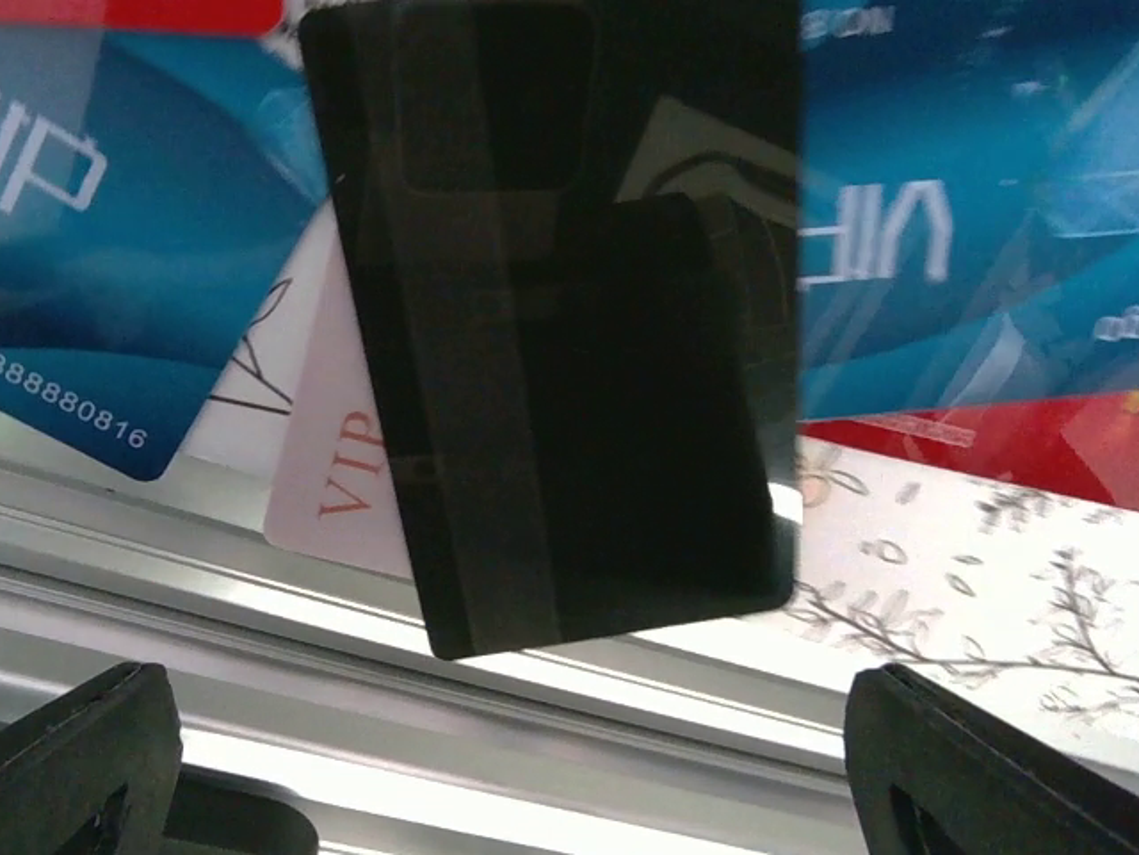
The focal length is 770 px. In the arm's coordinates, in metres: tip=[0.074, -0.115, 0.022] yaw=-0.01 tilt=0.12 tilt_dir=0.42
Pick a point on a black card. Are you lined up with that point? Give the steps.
Black card: at (563, 321)
Spot straight below the gripper: (501, 620)
Error right in the picture ≈ 0.009 m
Error up in the picture ≈ 0.044 m
Picture right, in the arm's axes = (cos(yaw), sin(yaw)) = (cos(-0.01), sin(-0.01)) = (1.000, -0.010)
Picture up, in the arm's axes = (-sin(yaw), cos(yaw)) = (0.010, 1.000)
Move = error right * picture right + error up * picture up = 0.009 * (1.000, -0.010) + 0.044 * (0.010, 1.000) = (0.009, 0.044) m
Target = tip + move = (0.074, -0.115) + (0.009, 0.044) = (0.083, -0.071) m
Distance to move = sqrt(0.009^2 + 0.044^2) = 0.045 m
Lined up (within 0.02 m)? 0.045 >= 0.02, so no
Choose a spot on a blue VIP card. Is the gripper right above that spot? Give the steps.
Blue VIP card: at (11, 214)
Spot straight below the gripper: (501, 620)
Error right in the picture ≈ -0.054 m
Error up in the picture ≈ 0.058 m
Picture right, in the arm's axes = (cos(yaw), sin(yaw)) = (cos(-0.01), sin(-0.01)) = (1.000, -0.010)
Picture up, in the arm's axes = (-sin(yaw), cos(yaw)) = (0.010, 1.000)
Move = error right * picture right + error up * picture up = -0.054 * (1.000, -0.010) + 0.058 * (0.010, 1.000) = (-0.053, 0.059) m
Target = tip + move = (0.074, -0.115) + (-0.053, 0.059) = (0.021, -0.056) m
Distance to move = sqrt((-0.053)^2 + 0.059^2) = 0.079 m
Lined up (within 0.02 m)? 0.079 >= 0.02, so no
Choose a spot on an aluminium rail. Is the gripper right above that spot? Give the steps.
Aluminium rail: at (11, 537)
Spot straight below the gripper: (501, 620)
Error right in the picture ≈ -0.074 m
Error up in the picture ≈ 0.009 m
Picture right, in the arm's axes = (cos(yaw), sin(yaw)) = (cos(-0.01), sin(-0.01)) = (1.000, -0.010)
Picture up, in the arm's axes = (-sin(yaw), cos(yaw)) = (0.010, 1.000)
Move = error right * picture right + error up * picture up = -0.074 * (1.000, -0.010) + 0.009 * (0.010, 1.000) = (-0.074, 0.010) m
Target = tip + move = (0.074, -0.115) + (-0.074, 0.010) = (0.000, -0.105) m
Distance to move = sqrt((-0.074)^2 + 0.010^2) = 0.075 m
Lined up (within 0.02 m)? 0.075 >= 0.02, so no
